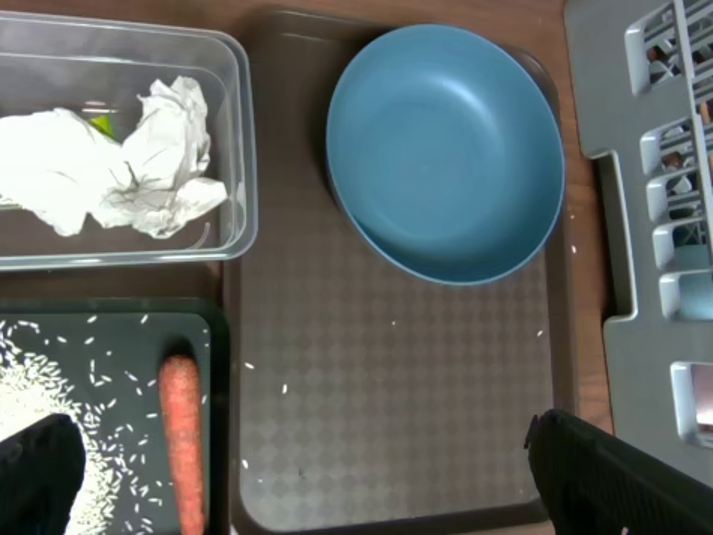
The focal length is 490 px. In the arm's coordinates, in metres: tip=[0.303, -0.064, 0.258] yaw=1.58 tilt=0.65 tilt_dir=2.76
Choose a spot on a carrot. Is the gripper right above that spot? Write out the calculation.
Carrot: at (176, 374)
Going straight down, the gripper lands at: (195, 361)
Error right in the image ≈ -0.014 m
Error up in the image ≈ -0.008 m
Image right, in the arm's axes = (cos(yaw), sin(yaw)) = (cos(1.58), sin(1.58)) = (-0.009, 1.000)
Image up, in the arm's axes = (-sin(yaw), cos(yaw)) = (-1.000, -0.009)
Move = error right × image right + error up × image up = -0.014 × (-0.009, 1.000) + (-0.008) × (-1.000, -0.009) = (0.008, -0.014) m
Target = tip + move = (0.303, -0.064) + (0.008, -0.014) = (0.311, -0.078) m
Distance to move = √(0.008² + (-0.014)²) = 0.016 m
Lined up (within 0.02 m)? 0.016 < 0.02, so yes
